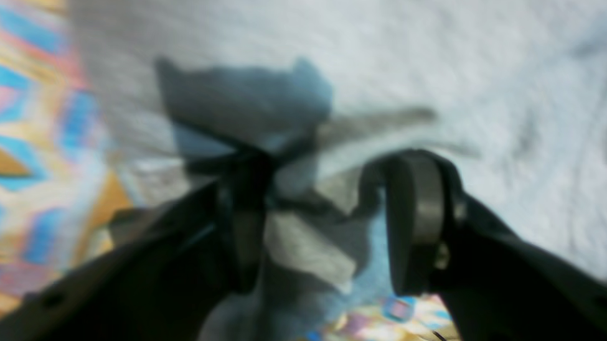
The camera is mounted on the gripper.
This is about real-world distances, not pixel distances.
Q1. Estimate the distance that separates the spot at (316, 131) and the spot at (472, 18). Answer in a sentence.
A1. distance from the spot at (316, 131) to the spot at (472, 18) is roughly 6.4 cm

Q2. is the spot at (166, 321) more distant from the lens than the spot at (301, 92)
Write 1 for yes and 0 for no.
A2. 0

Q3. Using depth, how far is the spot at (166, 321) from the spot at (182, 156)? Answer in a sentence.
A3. The straight-line distance between the spot at (166, 321) and the spot at (182, 156) is 5.5 cm.

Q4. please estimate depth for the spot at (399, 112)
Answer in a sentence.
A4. In camera coordinates, the spot at (399, 112) has a depth of 11.8 cm.

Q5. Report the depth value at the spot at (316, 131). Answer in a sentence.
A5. In camera coordinates, the spot at (316, 131) has a depth of 11.8 cm.

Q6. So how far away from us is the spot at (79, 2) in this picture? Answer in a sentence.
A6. The distance from the camera to the spot at (79, 2) is 9.9 cm.

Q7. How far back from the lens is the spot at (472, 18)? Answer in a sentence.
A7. From the lens, the spot at (472, 18) is about 11.1 cm away.

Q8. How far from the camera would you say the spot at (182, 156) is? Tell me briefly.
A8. The depth of the spot at (182, 156) is 11.4 cm.

